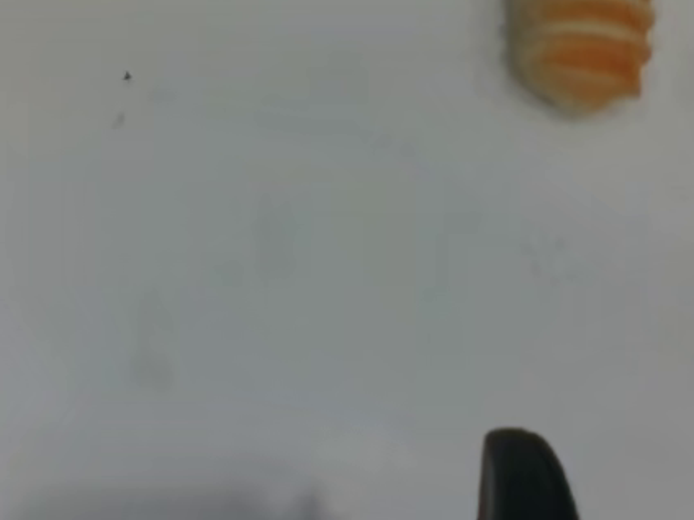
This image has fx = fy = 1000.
The range from the camera to pixel <534, 277> is 45.6 centimeters.
The distance from pixel <473, 234> to pixel <388, 380> is 7.9 centimeters.
The depth of pixel <473, 234> is 45.7 centimeters.
